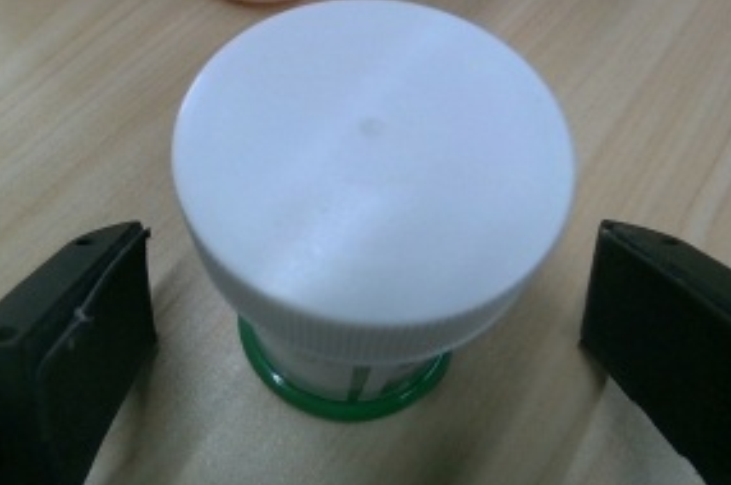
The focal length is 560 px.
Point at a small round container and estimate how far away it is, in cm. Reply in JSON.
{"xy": [371, 151], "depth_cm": 5.7}
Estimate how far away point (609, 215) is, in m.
0.11
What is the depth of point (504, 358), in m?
0.10
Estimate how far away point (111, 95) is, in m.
0.13
